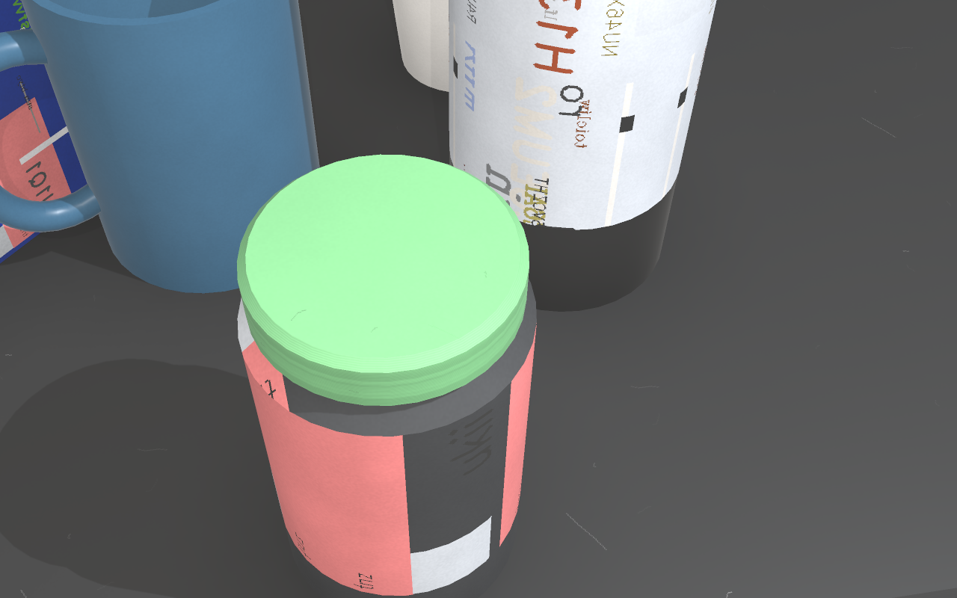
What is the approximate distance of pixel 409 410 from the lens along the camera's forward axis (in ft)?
0.706

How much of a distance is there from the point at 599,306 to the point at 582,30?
11.5cm

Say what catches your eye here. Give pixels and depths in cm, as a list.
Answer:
- jar (391,373): 20.3 cm

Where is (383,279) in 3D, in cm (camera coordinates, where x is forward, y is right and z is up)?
(21.5, -1.9, 0.4)

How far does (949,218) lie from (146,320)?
28.6cm

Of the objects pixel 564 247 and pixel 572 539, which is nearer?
pixel 572 539

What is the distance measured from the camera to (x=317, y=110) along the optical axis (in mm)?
426

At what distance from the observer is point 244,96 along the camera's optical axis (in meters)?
0.313

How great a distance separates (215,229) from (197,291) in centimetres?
3.1

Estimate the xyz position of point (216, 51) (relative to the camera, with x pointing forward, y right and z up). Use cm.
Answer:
(29.6, -7.2, 6.8)

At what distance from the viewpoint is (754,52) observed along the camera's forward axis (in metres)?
0.455

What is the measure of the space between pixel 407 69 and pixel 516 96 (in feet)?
0.501

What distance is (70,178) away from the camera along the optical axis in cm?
38.1

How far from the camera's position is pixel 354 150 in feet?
1.352

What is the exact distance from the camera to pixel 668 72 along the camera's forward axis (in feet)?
0.969

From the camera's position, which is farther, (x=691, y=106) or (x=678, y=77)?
(x=691, y=106)

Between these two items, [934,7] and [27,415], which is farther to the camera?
[934,7]

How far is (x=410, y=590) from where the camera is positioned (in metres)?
0.270
